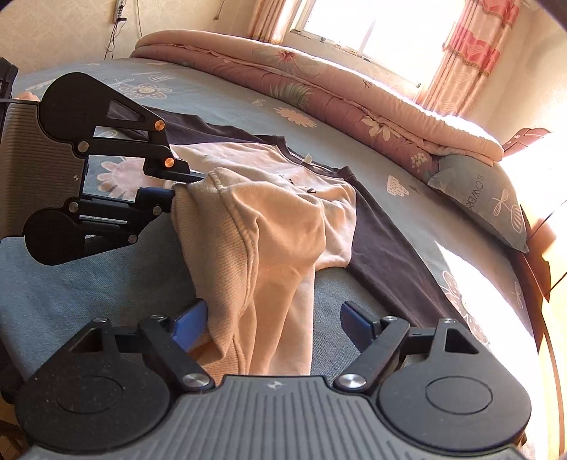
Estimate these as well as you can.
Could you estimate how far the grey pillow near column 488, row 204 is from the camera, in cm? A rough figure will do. I'd say 62 cm.
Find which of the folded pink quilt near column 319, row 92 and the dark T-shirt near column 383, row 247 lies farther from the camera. the folded pink quilt
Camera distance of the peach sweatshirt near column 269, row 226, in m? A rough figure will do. Maybe 0.15 m.
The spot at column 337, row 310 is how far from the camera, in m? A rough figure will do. It's about 0.28 m away.
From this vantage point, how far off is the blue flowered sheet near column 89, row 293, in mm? It's roughly 195 mm from the lens.
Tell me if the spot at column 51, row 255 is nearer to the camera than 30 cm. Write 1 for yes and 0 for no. 1
